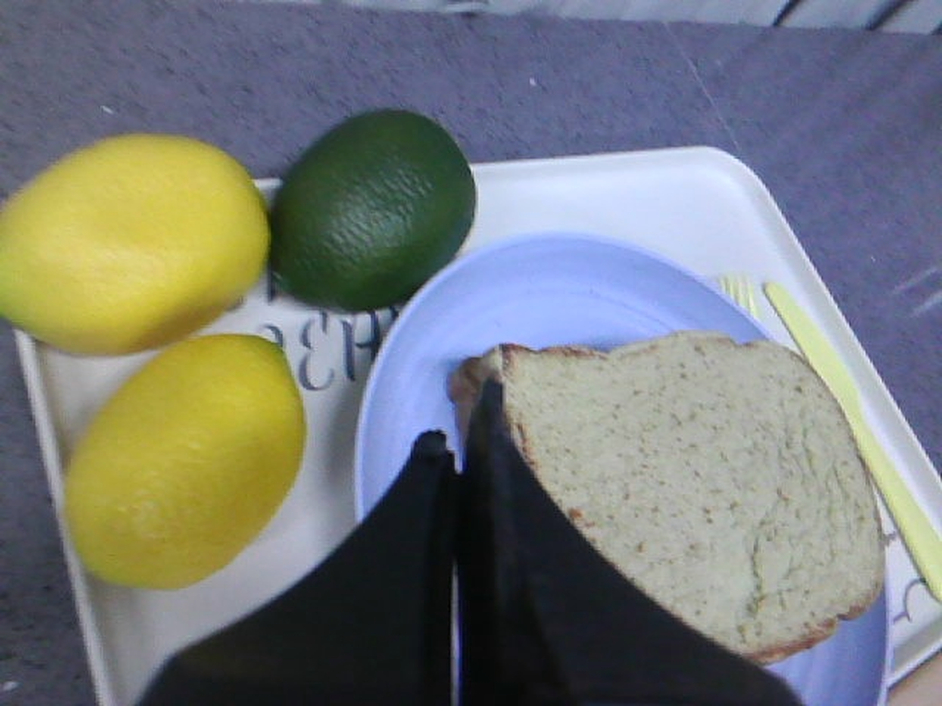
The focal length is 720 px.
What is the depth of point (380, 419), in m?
0.27
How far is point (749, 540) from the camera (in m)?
0.25
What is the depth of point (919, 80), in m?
0.62
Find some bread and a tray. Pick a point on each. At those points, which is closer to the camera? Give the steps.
Bread: at (698, 455), depth ≈ 25.1 cm
Tray: at (688, 205), depth ≈ 41.0 cm
Compare the depths: 25.1 < 41.0
Answer: bread
